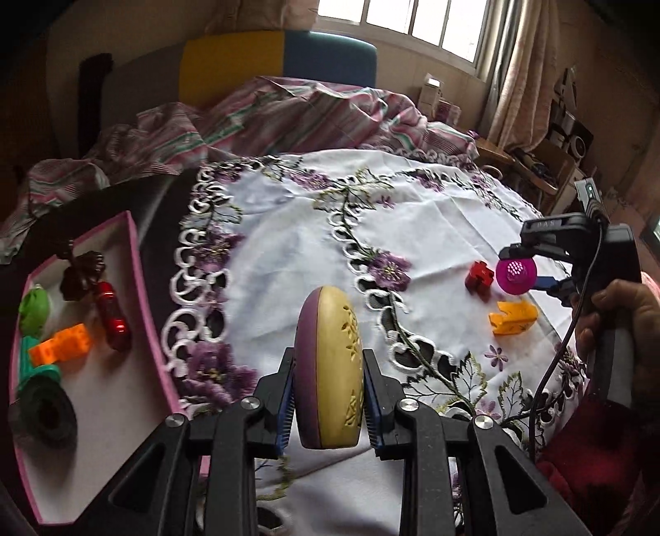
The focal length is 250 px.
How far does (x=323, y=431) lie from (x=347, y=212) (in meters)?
0.293

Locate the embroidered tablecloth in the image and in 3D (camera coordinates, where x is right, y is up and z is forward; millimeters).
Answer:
[289, 231], at (-43, 64, 278)

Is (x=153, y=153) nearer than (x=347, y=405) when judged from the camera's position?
No

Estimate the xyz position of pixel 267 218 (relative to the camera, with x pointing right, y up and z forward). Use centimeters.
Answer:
(-7.3, 8.3, 28.8)

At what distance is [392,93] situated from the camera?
57.2cm

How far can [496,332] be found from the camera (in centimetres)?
21.9

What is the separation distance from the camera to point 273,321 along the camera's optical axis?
0.200 metres

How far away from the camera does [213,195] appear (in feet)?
1.024

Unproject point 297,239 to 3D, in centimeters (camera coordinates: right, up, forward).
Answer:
(-3.3, 5.3, 27.2)

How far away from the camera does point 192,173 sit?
0.357 m

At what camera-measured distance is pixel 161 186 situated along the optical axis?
34.0cm

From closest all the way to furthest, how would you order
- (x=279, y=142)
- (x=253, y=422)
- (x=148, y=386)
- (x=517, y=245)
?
(x=253, y=422), (x=148, y=386), (x=517, y=245), (x=279, y=142)

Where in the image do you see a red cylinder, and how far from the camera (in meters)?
[112,316], 0.155 meters

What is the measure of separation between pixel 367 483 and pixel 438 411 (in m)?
0.076

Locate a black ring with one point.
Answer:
[49, 417]

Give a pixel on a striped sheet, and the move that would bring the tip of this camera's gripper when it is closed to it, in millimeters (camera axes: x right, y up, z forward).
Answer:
[289, 111], offset (-97, 480, 390)

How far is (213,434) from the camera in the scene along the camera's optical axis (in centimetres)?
6.2

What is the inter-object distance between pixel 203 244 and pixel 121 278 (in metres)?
0.101

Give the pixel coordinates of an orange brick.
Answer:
[61,344]

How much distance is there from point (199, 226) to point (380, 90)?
75.8cm

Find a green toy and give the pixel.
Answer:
[34,309]

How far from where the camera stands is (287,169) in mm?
383

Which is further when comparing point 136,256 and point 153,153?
point 153,153
